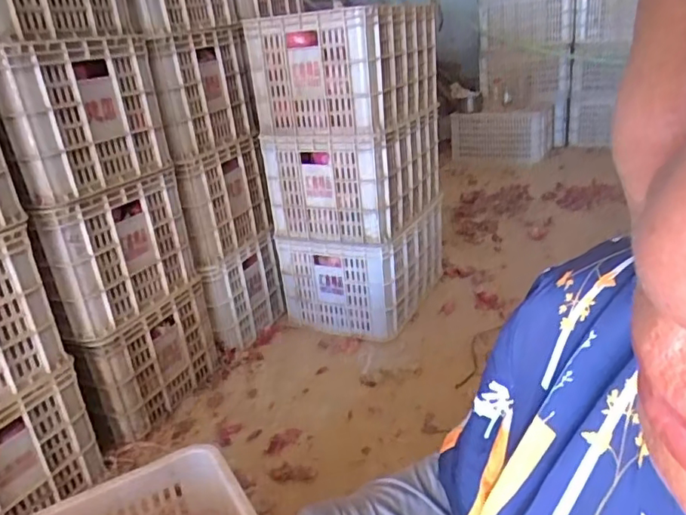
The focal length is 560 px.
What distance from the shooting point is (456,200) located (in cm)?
242.5

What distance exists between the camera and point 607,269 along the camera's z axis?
28.0 cm

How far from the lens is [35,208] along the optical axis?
41.90 inches

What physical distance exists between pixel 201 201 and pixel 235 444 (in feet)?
1.92

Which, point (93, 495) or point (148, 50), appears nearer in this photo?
point (93, 495)

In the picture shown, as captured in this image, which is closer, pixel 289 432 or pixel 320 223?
pixel 289 432

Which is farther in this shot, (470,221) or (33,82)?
(470,221)

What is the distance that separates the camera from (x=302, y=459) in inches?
46.01

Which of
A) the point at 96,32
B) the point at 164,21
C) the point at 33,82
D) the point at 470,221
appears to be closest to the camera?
the point at 33,82

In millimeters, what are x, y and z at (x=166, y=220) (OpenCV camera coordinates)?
(-407, -85, 1294)

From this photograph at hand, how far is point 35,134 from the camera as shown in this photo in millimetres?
1041

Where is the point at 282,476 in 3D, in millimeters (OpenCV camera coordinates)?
(-121, 437, 1122)

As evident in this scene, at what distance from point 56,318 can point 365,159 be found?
2.449 feet

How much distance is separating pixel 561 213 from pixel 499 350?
2.10 m

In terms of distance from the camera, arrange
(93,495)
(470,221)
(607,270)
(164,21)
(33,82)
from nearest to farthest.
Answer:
1. (607,270)
2. (93,495)
3. (33,82)
4. (164,21)
5. (470,221)

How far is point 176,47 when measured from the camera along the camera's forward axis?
1325mm

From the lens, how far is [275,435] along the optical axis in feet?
4.12

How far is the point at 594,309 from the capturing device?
27.0 centimetres

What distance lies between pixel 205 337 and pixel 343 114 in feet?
2.13

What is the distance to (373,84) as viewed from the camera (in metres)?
1.29

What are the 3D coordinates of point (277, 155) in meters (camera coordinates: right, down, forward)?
(-0.166, -0.258, 1.416)

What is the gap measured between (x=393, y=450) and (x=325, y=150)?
0.71 meters

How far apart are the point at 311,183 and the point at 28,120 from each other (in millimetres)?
633
